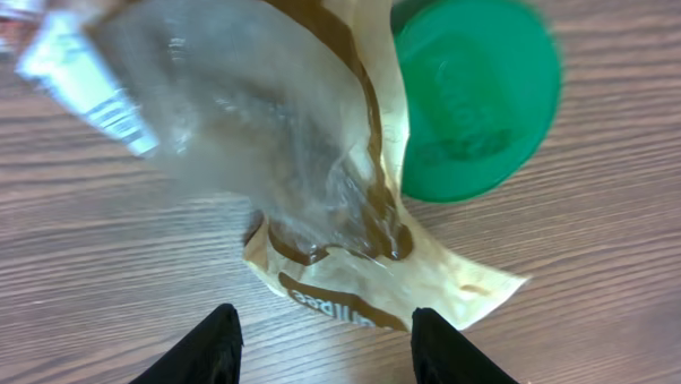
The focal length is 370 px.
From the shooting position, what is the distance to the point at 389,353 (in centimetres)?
29.3

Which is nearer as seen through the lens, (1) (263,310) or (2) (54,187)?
(2) (54,187)

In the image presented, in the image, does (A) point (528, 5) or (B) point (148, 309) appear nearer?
(A) point (528, 5)

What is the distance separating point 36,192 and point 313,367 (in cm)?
21.4

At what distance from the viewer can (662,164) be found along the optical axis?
0.839 ft

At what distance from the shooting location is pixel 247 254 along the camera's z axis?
0.717ft

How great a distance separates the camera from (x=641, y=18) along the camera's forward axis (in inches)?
7.95

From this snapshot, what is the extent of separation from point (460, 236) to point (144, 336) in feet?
0.718

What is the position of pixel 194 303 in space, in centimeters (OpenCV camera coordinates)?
(-9.3, 7.0, 23.1)

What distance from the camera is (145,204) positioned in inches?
7.65

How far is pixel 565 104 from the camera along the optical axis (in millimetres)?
218

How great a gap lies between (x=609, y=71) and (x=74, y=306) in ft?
1.126

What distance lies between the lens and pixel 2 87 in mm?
157

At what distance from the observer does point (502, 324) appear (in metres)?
0.305

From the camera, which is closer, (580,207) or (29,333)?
(29,333)

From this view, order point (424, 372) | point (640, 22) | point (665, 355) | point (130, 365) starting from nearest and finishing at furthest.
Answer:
1. point (424, 372)
2. point (640, 22)
3. point (130, 365)
4. point (665, 355)

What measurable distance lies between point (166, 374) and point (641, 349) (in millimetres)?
468

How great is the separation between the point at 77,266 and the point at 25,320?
1.99 inches

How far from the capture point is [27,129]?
0.544ft

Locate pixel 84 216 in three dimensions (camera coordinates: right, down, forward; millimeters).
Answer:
(-135, 13, 190)

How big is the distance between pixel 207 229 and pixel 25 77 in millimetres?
107

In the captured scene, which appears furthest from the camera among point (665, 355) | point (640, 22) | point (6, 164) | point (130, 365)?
point (665, 355)

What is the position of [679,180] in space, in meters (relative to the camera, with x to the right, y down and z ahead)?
(0.246, -0.008, 0.267)
